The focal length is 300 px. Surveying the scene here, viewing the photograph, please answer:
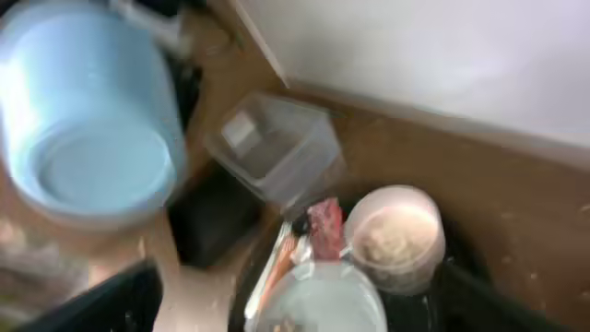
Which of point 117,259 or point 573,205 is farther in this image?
point 117,259

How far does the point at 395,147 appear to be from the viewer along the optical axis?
1.972 ft

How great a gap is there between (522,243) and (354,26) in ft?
1.347

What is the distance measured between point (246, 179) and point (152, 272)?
63.6cm

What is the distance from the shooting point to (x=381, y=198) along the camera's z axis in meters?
0.474

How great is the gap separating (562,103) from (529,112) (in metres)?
0.038

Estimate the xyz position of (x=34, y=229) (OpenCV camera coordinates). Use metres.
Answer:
(-0.653, 0.162, 0.750)

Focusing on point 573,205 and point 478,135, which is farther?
point 478,135

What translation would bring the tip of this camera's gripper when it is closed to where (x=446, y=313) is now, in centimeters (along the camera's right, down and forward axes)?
(4.4, 0.7, -1.1)

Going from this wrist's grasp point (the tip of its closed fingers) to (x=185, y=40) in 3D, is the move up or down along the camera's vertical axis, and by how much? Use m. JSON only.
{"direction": "up", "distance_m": 0.145}

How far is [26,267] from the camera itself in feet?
2.494

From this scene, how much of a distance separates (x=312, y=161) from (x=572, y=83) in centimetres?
41.3

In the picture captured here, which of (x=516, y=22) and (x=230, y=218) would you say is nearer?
(x=516, y=22)

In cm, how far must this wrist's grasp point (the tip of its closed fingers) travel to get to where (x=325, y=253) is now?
39.4

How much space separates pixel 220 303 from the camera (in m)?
0.519

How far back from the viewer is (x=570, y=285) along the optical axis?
33.1cm

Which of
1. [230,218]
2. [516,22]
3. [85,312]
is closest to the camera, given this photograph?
[85,312]

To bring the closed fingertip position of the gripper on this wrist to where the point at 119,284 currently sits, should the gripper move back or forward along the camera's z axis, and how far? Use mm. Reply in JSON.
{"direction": "back", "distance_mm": 22}

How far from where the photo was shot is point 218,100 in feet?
3.275

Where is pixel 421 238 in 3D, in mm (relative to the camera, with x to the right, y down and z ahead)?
(179, 102, 413)

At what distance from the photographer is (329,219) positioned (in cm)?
49.6

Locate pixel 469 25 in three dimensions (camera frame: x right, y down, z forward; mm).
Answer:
(222, -175, 372)

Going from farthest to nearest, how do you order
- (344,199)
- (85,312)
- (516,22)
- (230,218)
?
(230,218) > (344,199) > (516,22) > (85,312)

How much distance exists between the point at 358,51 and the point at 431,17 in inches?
6.49

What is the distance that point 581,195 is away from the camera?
15.33 inches

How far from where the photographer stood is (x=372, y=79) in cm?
57.5
